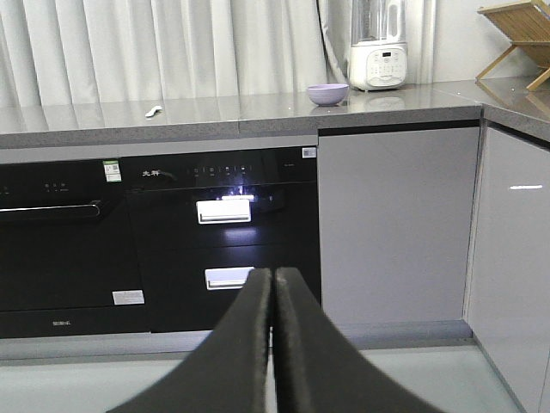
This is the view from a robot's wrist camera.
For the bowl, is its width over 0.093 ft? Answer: Yes
